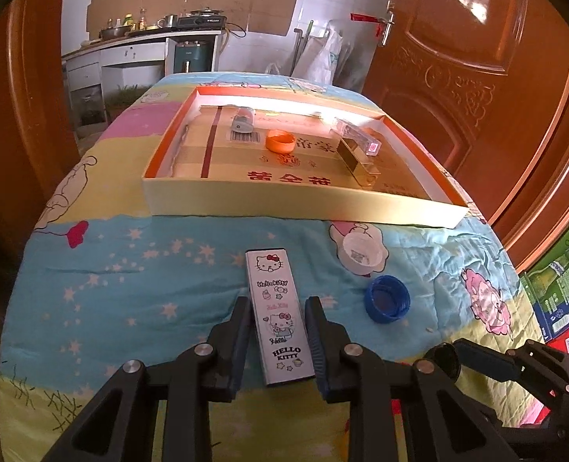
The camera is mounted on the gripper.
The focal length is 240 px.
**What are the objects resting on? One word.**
Tablecloth

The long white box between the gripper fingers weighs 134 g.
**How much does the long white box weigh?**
134 g

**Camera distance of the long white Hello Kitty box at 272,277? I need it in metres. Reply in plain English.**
The distance between the lens and the long white Hello Kitty box at 272,277 is 0.130 meters.

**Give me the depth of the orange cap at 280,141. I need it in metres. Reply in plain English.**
The orange cap at 280,141 has a depth from the camera of 0.236 meters.

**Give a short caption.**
Robot gripper over a patterned table

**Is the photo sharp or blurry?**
Mostly sharp

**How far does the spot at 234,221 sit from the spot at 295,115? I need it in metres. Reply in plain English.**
In the real scene, the spot at 295,115 and the spot at 234,221 are separated by 0.233 meters, point to point.

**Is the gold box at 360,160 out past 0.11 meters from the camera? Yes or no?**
Yes

